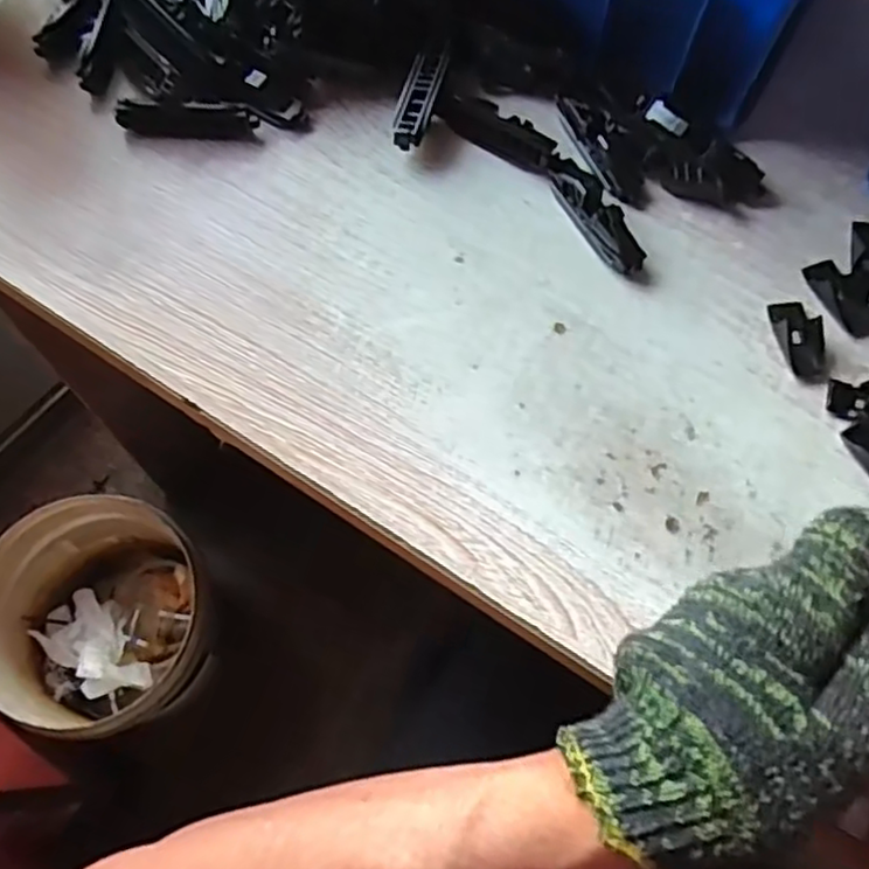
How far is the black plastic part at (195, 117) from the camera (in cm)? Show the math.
Endpoints: (114, 116), (259, 124)
Real span ≈ 8.4 cm
Span in the image = √((259 - 114)² + (124 - 116)²) = 145 px
Focal length ≈ 770 px
Distance from the camera = focal length × real span / span in the image = 770 × 8.4 / 145 = 44.6 cm
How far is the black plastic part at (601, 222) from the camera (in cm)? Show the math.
Endpoints: (552, 156), (639, 272)
Real span ≈ 7.8 cm
Span in the image = √((639 - 552)² + (272 - 156)²) = 145 px
Distance from the camera = focal length × real span / span in the image = 770 × 7.8 / 145 = 41.4 cm
